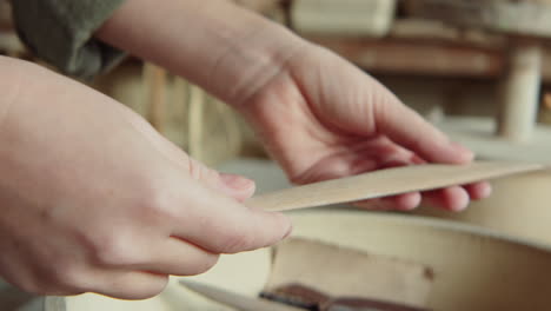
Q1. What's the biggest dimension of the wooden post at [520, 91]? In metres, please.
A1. 0.114

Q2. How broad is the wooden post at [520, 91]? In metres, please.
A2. 0.043

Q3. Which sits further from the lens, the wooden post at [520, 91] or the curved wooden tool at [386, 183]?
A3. wooden post

